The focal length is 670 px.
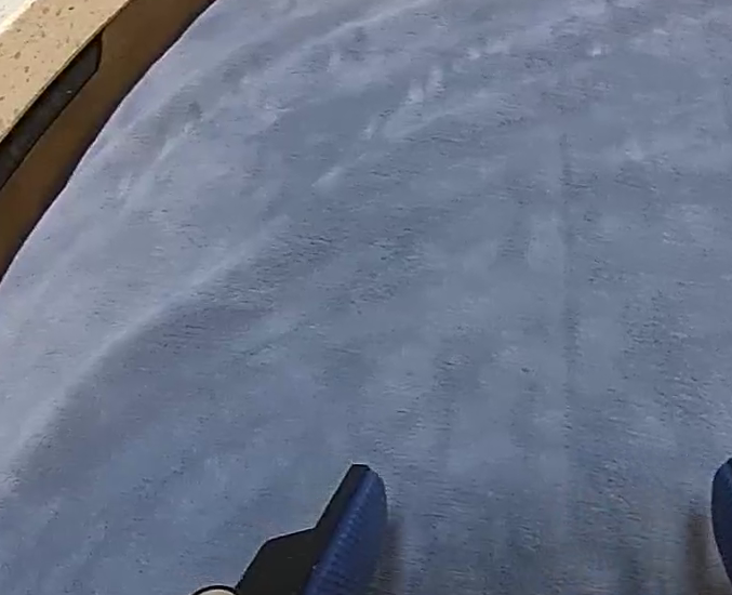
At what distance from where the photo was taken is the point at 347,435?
162 mm

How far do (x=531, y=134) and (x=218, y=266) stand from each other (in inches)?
4.25

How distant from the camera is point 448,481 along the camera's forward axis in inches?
5.82

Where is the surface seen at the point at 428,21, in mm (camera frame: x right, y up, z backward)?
(22, 115, -261)

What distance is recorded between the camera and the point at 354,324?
18.0cm

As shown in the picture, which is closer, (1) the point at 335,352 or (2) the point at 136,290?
(1) the point at 335,352

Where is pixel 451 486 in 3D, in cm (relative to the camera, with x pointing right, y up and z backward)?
(1.8, -4.3, -14.7)

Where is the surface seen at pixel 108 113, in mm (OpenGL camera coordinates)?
(-147, 98, -340)

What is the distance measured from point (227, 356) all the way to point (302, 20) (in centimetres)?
17.5

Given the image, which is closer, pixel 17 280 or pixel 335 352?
pixel 335 352

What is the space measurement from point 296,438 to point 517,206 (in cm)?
9.1

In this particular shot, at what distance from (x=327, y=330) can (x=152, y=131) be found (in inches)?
5.53

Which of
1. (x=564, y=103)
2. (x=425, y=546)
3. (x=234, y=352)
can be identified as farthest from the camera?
(x=564, y=103)

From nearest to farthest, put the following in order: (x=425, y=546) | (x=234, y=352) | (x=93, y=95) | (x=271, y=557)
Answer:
(x=271, y=557) → (x=425, y=546) → (x=234, y=352) → (x=93, y=95)

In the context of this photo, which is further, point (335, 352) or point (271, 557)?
point (335, 352)

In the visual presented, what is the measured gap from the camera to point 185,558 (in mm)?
155

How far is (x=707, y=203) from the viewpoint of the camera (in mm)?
171

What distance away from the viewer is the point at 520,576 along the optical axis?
13.1 cm

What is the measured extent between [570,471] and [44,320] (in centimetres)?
18.2

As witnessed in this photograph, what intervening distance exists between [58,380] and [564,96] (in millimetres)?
193

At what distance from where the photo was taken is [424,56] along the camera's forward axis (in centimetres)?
24.5

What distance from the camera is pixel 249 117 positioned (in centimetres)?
25.2

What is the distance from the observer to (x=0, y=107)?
0.892 feet
